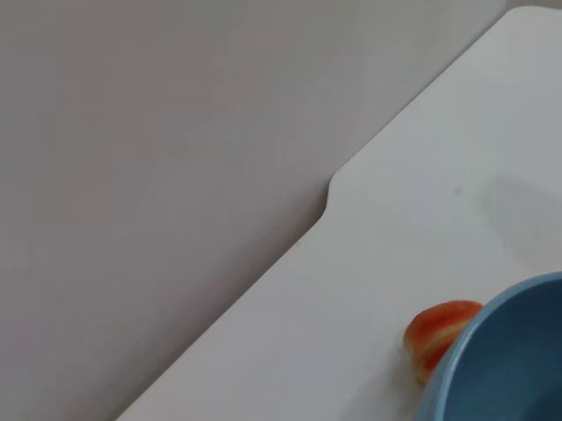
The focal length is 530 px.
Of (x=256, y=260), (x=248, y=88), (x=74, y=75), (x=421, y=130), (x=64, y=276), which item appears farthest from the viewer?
(x=421, y=130)

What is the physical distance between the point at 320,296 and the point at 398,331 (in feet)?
0.200

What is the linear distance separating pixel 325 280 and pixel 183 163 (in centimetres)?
13.9

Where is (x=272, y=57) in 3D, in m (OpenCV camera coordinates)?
(-0.002, -0.105, 0.362)

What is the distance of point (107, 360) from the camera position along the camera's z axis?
0.355 m

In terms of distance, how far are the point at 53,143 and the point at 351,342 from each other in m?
0.219

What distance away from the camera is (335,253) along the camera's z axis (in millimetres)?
415

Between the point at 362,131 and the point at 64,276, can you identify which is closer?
the point at 64,276

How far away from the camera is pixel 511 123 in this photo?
0.495 m

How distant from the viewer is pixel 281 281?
40.2cm

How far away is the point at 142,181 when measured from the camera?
31.8 centimetres

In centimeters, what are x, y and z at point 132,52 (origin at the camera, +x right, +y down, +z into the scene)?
(-7.4, -8.3, 27.8)

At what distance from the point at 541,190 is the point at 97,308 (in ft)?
1.128

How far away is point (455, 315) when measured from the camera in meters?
0.315

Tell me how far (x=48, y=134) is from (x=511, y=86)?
45.0 cm

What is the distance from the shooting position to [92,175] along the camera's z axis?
289 mm

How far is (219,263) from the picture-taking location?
1.331ft

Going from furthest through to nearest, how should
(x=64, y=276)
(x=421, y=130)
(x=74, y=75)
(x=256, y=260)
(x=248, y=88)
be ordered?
(x=421, y=130) > (x=256, y=260) > (x=248, y=88) > (x=64, y=276) > (x=74, y=75)

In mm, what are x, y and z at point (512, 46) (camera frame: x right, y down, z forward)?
(259, -183, 590)

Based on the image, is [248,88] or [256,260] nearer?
[248,88]

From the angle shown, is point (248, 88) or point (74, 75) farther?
point (248, 88)

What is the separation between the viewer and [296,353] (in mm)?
355

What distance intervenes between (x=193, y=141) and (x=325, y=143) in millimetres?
151
